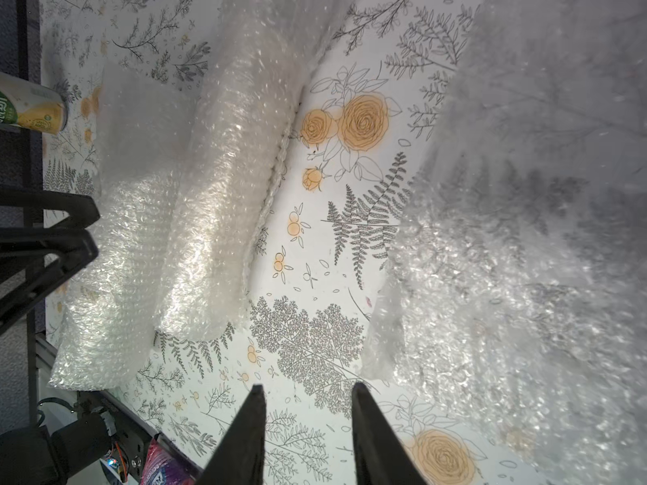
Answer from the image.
**Question:** Robot, how far are your fingertips from the bubble wrap sheet at (x=531, y=319)? Tell me briefly.
**Answer:** The separation between the fingertips and the bubble wrap sheet at (x=531, y=319) measures 15.3 centimetres.

